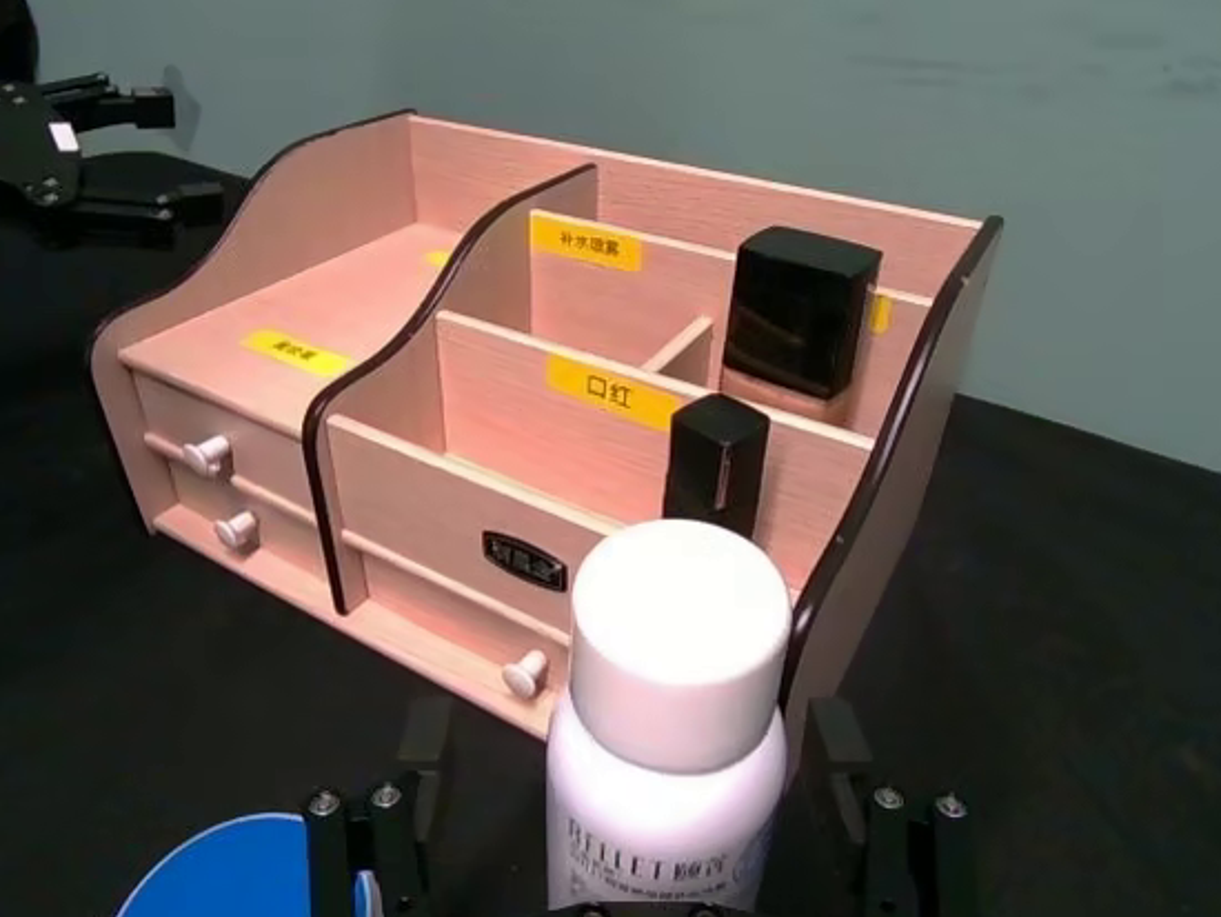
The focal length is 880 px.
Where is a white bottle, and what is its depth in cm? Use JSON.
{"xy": [667, 749], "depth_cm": 13.5}
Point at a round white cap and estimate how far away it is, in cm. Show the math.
Location: (680, 602)
Endpoints: (676, 771), (684, 521)
Size in the image = √((684 − 676)² + (771 − 521)²) = 250 px
Physical size ≈ 4.1 cm
Depth = focal length × physical size / size in the image = 880 × 4.1 / 250 = 14.4 cm
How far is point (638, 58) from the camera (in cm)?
51.8
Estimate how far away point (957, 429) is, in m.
0.454
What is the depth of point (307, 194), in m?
0.386
